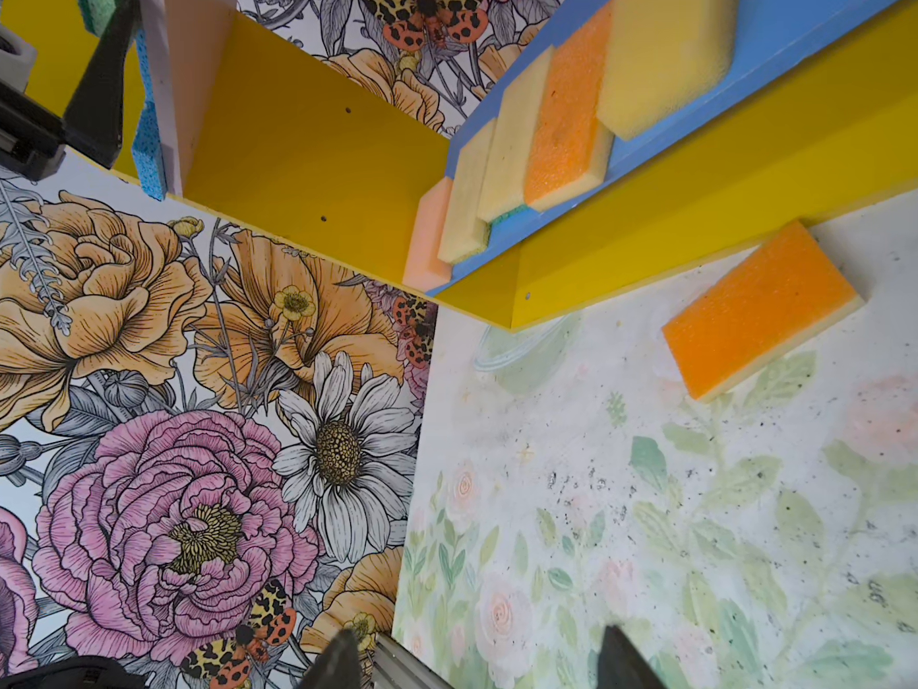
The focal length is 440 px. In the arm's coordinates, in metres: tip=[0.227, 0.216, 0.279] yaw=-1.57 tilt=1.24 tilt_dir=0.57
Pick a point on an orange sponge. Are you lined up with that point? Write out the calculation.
Orange sponge: pixel (425, 274)
Going straight down, the gripper lands at: (915, 635)
Offset right in the picture ~ -0.251 m
Offset up in the picture ~ 0.322 m
Picture right, in the arm's axes = (cos(yaw), sin(yaw)) = (cos(-1.57), sin(-1.57)) = (0.001, -1.000)
Picture up, in the arm's axes = (-sin(yaw), cos(yaw)) = (1.000, 0.001)
Move = offset right * picture right + offset up * picture up = -0.251 * (0.001, -1.000) + 0.322 * (1.000, 0.001) = (0.322, 0.251) m
Target = tip + move = (0.227, 0.216) + (0.322, 0.251) = (0.549, 0.467) m
Distance to move = sqrt(0.322**2 + 0.251**2) = 0.408 m
Lined up (within 0.02 m)? 0.408 >= 0.02, so no
